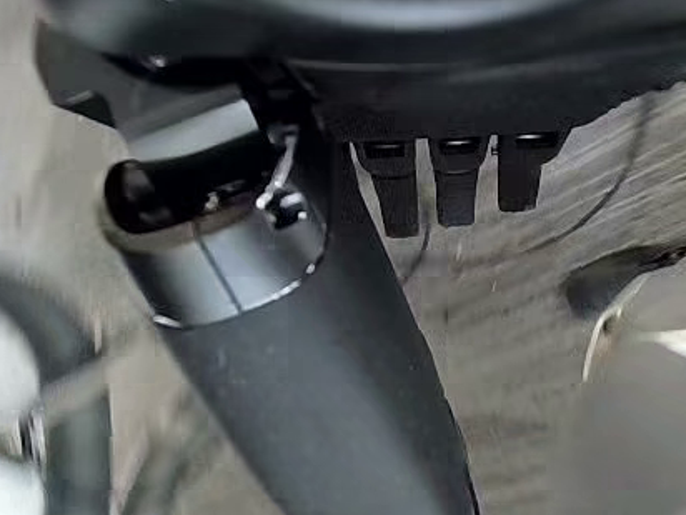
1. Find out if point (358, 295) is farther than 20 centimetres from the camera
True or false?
false
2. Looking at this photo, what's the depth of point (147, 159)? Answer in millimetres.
about 66 millimetres
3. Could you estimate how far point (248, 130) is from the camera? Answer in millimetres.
about 63 millimetres
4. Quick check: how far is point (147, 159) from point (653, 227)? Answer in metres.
about 0.593 metres
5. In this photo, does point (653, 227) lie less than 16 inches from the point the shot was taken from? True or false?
false
